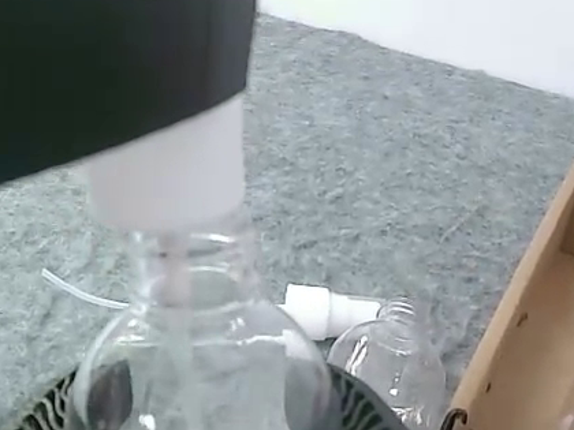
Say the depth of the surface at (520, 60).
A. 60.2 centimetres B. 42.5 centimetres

B.

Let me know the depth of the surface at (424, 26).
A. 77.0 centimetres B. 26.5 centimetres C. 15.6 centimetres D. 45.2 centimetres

D.

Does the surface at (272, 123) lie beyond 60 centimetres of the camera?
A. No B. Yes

A.

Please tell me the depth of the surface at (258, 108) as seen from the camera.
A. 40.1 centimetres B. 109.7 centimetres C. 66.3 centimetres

A.

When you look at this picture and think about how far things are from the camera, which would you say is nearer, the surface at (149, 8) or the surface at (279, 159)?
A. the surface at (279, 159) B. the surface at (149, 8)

B.

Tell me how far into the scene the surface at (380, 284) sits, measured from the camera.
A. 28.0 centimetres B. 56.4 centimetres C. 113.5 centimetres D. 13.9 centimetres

A.

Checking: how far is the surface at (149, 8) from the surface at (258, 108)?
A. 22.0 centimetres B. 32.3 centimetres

B.

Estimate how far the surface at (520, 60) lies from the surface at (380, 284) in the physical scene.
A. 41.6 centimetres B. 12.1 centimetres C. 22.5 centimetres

C.

